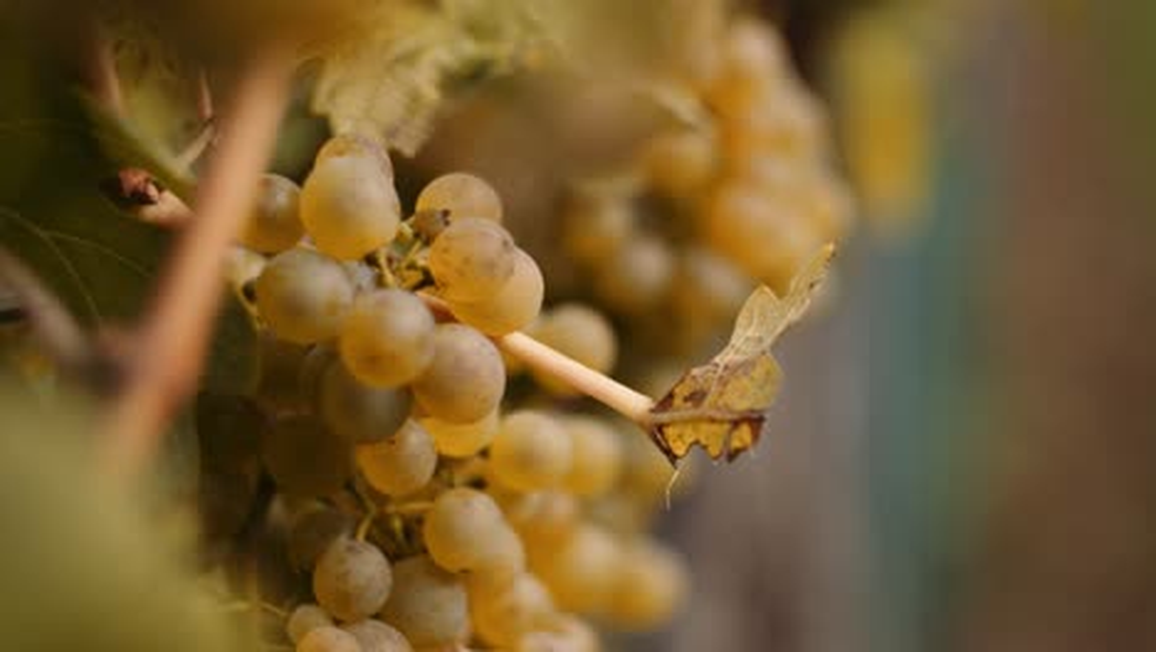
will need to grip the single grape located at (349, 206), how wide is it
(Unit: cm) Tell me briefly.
1.4cm, roughly.

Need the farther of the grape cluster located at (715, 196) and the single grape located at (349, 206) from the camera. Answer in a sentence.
The grape cluster is farther.

